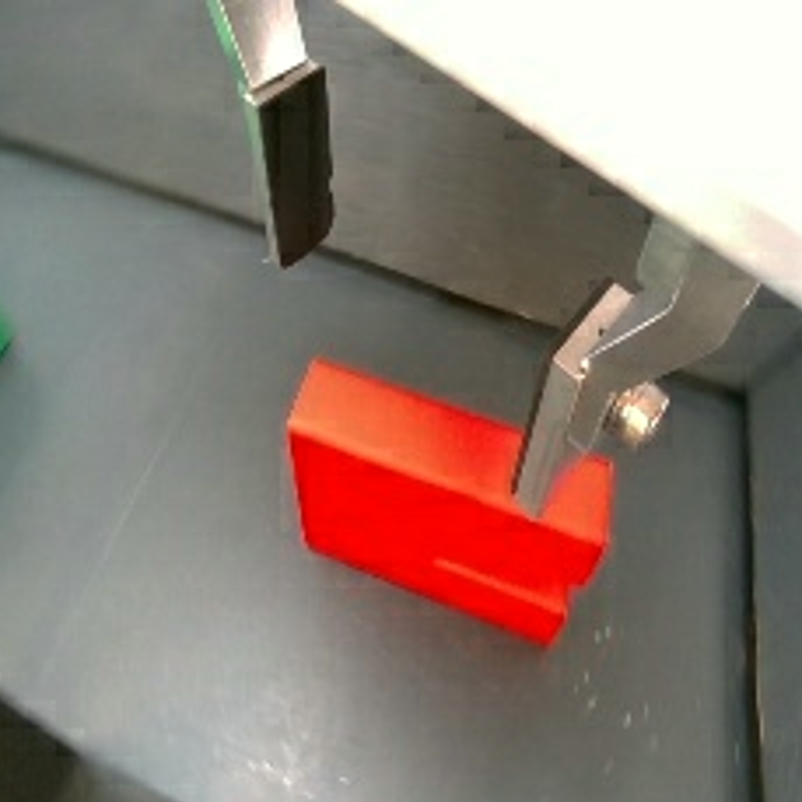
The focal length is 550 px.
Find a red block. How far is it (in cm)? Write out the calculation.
Location: (404, 488)
Endpoints: (292, 452), (597, 558)
Size in pixels = √((597 − 292)² + (558 − 452)²) = 323 px
Real size ≈ 9.8 cm
Distance = focal length × real size / size in pixels = 550 × 9.8 / 323 = 16.7 cm
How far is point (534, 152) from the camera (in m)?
0.259
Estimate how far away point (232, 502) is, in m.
0.234
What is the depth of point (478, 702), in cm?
19.9
